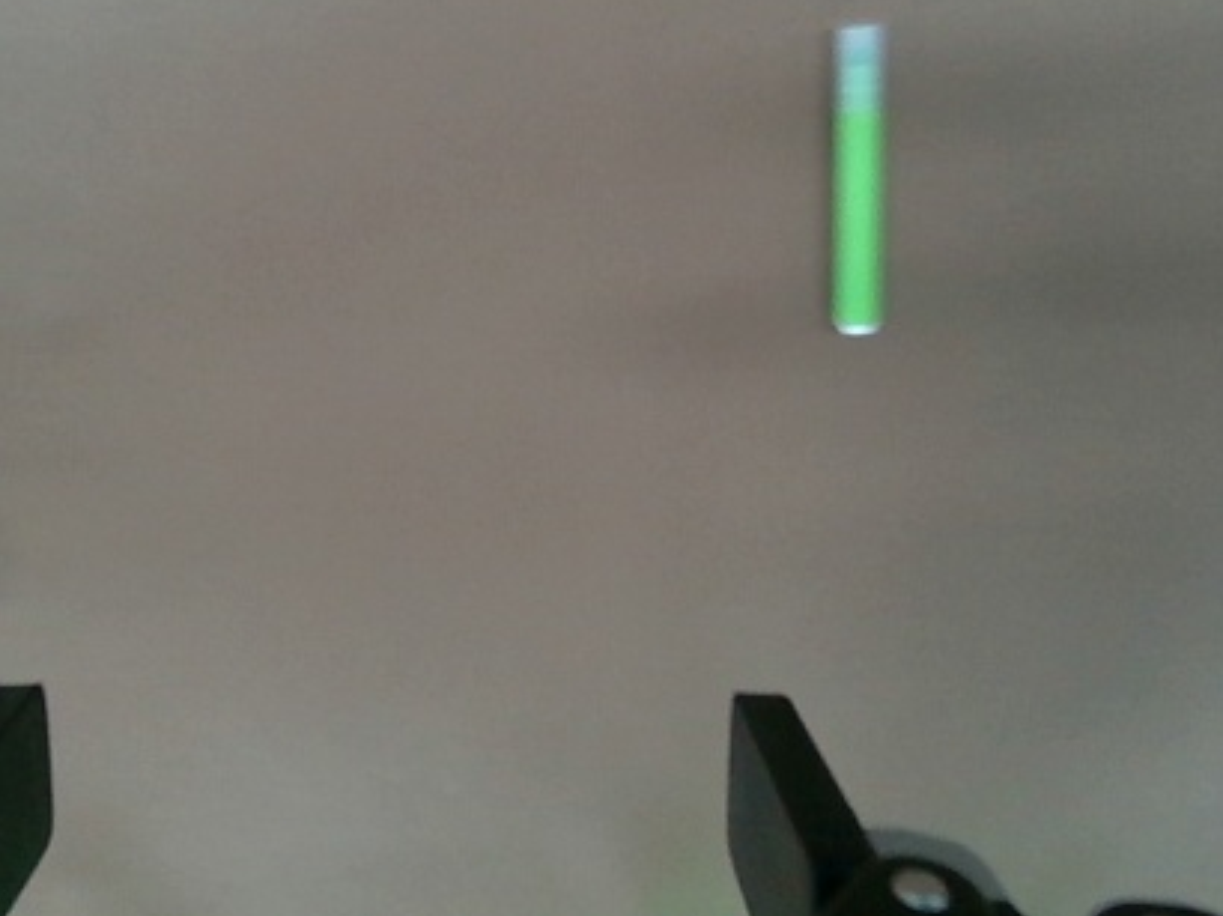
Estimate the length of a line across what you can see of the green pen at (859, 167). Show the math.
Physical span ≈ 13.2 cm
Opposite edges: (859, 25), (859, 332)
Span in the image = 332 − 25 = 307 px
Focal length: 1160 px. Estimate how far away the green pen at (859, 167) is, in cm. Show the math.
Depth = focal length × physical span / span in the image = 1160 × 13.2 / 307 = 49.9 cm
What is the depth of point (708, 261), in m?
0.504
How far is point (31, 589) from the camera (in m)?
0.584
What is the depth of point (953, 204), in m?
0.489
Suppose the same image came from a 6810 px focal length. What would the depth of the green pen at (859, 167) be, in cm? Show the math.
Depth = focal length × physical span / span in the image = 6810 × 13.2 / 307 = 292.8 cm
